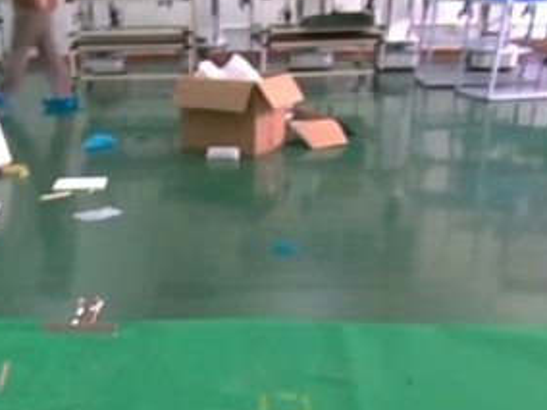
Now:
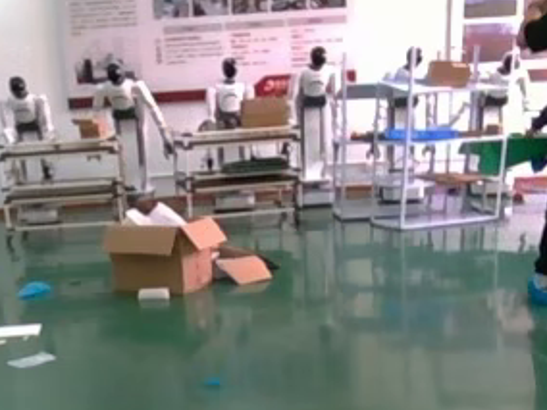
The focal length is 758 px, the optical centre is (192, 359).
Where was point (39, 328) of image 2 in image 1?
[105, 181]
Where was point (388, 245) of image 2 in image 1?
[470, 116]
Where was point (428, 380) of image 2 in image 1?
[506, 261]
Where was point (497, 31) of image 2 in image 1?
out of view
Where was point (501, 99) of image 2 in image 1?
out of view
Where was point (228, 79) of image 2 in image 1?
out of view
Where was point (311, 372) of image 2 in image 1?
[383, 245]
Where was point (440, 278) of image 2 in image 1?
[522, 155]
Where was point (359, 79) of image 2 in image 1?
out of view
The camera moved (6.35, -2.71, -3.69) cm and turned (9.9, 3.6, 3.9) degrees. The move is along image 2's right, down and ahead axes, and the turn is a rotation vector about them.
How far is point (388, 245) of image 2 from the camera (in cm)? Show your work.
Same point in image 1: (470, 116)
Lens distortion: small
Corrected for the turn = (470, 116) rotated by (-9.9, -3.6, -3.9) degrees = (395, 242)
Disparity in x = 395 - 388 = 7 px, too small to triangulate
Depth by eye ≈ 559.4 cm
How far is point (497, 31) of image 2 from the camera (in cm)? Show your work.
Same point in image 1: out of view, so can't triangulate
Depth by eye ≈ 595.4 cm
